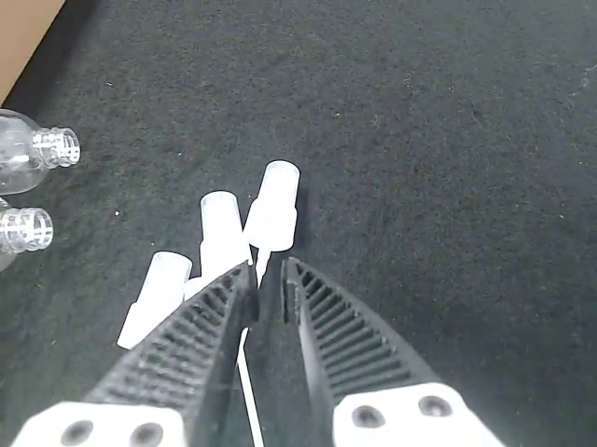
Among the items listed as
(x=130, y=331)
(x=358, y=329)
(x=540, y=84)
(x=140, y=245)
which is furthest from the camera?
(x=540, y=84)

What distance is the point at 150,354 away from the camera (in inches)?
3.72

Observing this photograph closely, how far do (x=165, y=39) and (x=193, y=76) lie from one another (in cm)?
4.1

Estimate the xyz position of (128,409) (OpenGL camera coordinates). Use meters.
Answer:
(-0.030, -0.035, -0.077)

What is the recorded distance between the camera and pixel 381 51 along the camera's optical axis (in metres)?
0.270

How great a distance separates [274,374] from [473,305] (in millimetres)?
95

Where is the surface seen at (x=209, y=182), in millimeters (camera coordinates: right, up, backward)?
(-45, 20, -225)

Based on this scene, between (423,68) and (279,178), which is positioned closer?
(279,178)

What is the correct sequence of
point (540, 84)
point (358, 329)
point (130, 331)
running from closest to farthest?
point (358, 329)
point (130, 331)
point (540, 84)

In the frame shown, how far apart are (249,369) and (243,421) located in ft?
0.066

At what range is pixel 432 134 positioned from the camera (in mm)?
239

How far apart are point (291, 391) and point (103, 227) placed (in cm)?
12.2

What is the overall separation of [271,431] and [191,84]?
0.648 ft

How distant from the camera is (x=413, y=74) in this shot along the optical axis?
260 mm

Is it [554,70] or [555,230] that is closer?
[555,230]

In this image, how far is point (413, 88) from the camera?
25.5 cm

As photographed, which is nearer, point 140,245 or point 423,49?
point 140,245

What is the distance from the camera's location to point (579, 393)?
175mm

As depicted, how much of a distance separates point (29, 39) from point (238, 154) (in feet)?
0.516

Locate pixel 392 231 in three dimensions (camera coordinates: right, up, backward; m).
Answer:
(0.050, -0.006, -0.212)

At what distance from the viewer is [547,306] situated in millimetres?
193

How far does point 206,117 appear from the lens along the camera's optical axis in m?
0.247

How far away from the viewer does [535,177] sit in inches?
8.84
